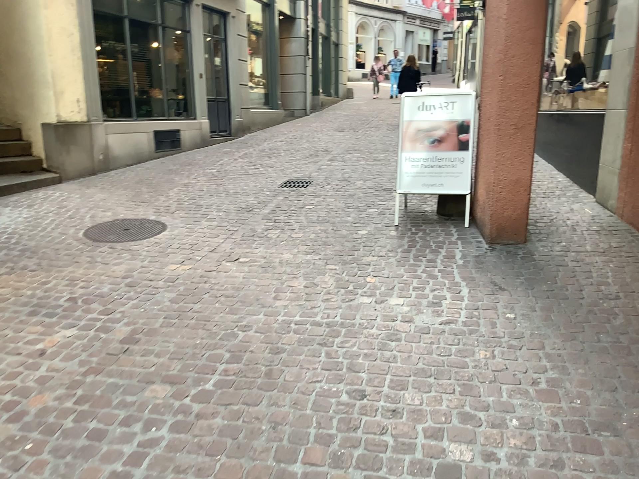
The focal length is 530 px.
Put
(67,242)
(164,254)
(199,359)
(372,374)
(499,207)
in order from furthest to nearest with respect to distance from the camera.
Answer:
(67,242) → (164,254) → (499,207) → (199,359) → (372,374)

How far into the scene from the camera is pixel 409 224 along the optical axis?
4742mm

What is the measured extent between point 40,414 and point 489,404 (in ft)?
6.44

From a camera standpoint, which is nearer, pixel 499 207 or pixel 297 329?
pixel 297 329

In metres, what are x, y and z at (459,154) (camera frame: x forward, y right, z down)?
(4.57, 1.25, -0.73)

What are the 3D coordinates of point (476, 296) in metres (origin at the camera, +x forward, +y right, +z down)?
(3.28, 1.00, 0.35)

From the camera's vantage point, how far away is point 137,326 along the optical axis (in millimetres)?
3135

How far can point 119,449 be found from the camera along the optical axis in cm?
211

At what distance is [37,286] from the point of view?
12.3ft

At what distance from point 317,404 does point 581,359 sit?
1306 mm

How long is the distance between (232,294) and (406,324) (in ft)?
3.96

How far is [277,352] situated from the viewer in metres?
2.78

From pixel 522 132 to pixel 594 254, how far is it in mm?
1029

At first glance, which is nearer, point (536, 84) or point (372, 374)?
point (372, 374)

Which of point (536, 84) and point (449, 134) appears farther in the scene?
point (449, 134)

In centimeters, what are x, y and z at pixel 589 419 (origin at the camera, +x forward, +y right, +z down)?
(215, 111, 73)

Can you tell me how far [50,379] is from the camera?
262cm

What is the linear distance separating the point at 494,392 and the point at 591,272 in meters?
1.66

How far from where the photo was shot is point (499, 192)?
4.00m

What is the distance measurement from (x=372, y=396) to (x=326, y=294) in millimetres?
1169

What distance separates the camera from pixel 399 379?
2.47m

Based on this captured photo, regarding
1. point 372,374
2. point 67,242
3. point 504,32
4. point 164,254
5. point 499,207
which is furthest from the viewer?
point 67,242

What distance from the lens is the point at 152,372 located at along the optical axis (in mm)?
2650
